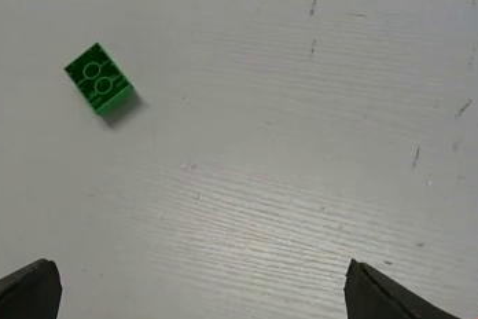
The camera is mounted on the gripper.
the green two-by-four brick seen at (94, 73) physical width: 30 millimetres
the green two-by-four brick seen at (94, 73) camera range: 386 millimetres
